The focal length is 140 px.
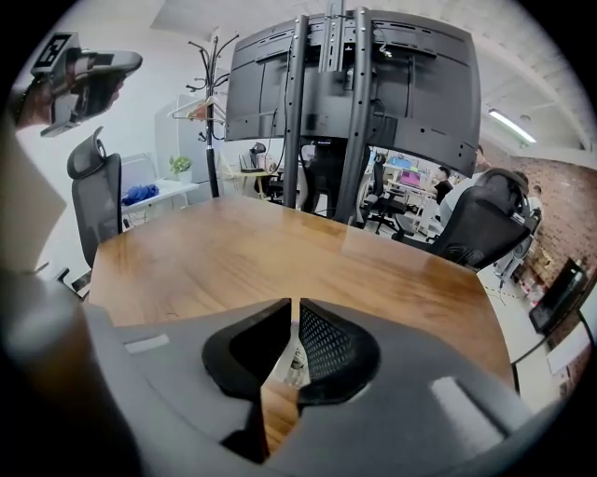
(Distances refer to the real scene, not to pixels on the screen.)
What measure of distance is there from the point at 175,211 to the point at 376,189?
7.570 feet

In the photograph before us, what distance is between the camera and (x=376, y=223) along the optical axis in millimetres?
2290

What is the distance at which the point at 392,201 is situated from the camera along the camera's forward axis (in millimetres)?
1936

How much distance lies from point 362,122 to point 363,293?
415 mm

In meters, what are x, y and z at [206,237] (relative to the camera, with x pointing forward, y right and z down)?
(0.311, -0.224, 0.009)

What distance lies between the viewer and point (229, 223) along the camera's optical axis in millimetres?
379

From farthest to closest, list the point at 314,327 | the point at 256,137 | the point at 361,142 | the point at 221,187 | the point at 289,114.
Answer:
1. the point at 221,187
2. the point at 256,137
3. the point at 289,114
4. the point at 361,142
5. the point at 314,327

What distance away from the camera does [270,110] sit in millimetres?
497

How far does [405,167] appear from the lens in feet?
7.08

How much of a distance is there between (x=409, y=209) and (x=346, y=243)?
3.32 m

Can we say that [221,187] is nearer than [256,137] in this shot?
No

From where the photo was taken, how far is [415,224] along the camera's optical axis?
237.6 centimetres

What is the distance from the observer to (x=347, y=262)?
269 mm

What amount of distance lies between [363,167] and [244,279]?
0.86m

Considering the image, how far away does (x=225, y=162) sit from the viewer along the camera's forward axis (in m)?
0.72

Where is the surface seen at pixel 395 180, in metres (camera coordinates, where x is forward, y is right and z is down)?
(2.215, 1.799, -0.987)

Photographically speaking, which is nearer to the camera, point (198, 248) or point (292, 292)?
point (292, 292)
